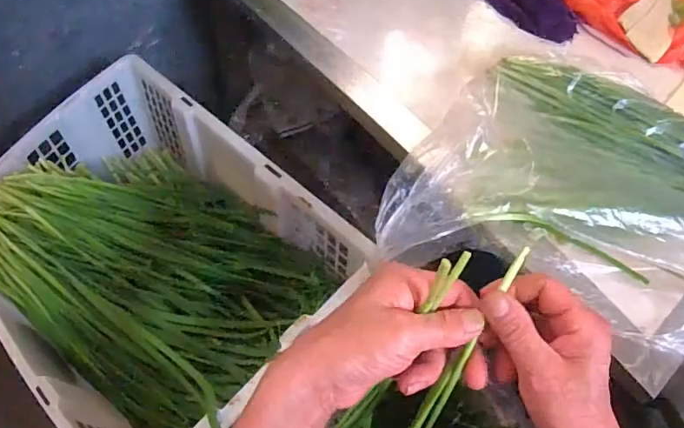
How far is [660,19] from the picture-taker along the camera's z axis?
599 millimetres

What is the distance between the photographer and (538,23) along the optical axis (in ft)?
2.02

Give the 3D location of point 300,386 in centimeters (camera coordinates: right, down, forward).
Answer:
(-2.5, 9.5, 28.7)

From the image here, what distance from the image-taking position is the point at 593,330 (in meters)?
0.29

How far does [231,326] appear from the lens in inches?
22.12

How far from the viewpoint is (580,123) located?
0.49 m

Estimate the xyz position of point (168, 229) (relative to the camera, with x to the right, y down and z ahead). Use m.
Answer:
(-0.199, 0.014, 0.587)

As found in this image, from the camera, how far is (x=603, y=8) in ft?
1.95

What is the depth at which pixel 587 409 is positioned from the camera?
0.928ft

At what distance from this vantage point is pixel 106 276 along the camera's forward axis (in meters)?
0.54

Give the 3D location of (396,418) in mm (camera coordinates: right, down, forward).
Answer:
(54, 219, 540)

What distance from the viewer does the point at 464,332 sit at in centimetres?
31.7
